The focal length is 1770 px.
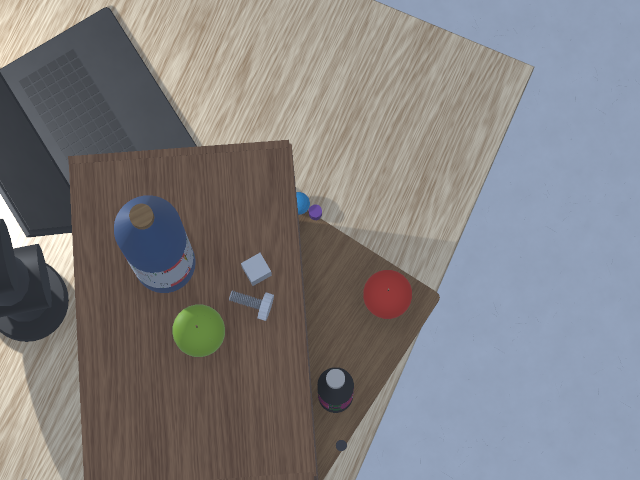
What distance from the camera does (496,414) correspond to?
3.700 meters

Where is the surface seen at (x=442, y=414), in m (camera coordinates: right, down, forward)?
(0.257, 0.366, 3.701)

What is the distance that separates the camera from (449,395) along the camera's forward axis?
3.709 m

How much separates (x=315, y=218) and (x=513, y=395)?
845mm

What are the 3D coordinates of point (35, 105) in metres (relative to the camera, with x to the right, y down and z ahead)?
(-0.502, -0.237, 3.116)

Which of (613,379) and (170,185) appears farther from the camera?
(613,379)

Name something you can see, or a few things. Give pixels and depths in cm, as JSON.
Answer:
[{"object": "bottle", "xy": [155, 243], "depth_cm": 225.5}]

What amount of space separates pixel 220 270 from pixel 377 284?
1.732 ft

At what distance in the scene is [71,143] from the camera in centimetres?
310.0

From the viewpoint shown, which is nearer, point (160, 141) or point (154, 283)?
point (154, 283)

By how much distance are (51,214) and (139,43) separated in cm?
37.7

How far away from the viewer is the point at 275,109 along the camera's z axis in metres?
3.123

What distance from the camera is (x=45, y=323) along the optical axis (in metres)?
3.013

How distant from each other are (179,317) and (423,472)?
1.353m

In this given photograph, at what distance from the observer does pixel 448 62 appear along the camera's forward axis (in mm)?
3138

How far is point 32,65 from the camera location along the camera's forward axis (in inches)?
123.25

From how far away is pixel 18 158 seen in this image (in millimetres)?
2997

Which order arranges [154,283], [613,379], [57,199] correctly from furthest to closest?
[613,379] > [57,199] > [154,283]
